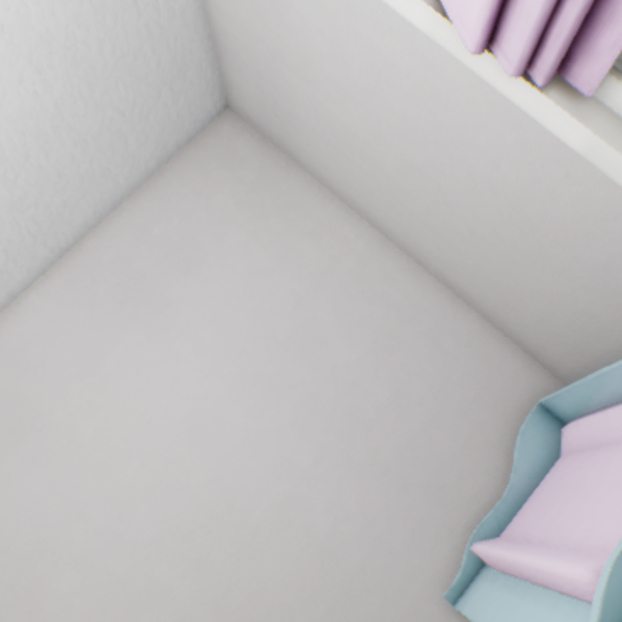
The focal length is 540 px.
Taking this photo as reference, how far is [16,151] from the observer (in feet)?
5.17

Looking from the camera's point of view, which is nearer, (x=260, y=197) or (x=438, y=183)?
(x=438, y=183)

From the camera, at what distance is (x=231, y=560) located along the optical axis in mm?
1599

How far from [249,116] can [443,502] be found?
58.8 inches

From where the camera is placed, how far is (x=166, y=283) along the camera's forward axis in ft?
6.31

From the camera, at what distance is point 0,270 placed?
70.2 inches

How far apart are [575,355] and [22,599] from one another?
1814 millimetres

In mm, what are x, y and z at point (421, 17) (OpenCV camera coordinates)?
(227, -570, 1168)

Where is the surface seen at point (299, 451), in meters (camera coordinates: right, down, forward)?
(-0.03, 0.46, 1.71)

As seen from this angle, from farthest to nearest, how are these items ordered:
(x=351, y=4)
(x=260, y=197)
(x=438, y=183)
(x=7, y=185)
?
(x=260, y=197) > (x=7, y=185) > (x=438, y=183) > (x=351, y=4)

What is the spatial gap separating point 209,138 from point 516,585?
1781 mm

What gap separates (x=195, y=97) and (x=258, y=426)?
1.12 metres

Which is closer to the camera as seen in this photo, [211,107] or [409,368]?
[409,368]

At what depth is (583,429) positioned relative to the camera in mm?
1390

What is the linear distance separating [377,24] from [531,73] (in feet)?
1.26

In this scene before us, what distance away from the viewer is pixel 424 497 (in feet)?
5.41

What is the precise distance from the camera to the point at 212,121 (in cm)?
214

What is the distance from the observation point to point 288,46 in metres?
1.59

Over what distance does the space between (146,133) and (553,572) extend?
173cm

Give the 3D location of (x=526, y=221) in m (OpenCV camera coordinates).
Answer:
(0.54, -0.21, 1.35)

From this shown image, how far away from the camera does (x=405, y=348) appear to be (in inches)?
71.8

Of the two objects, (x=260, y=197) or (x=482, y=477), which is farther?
(x=260, y=197)

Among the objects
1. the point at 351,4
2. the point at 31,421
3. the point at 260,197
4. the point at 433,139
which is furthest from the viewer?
the point at 260,197
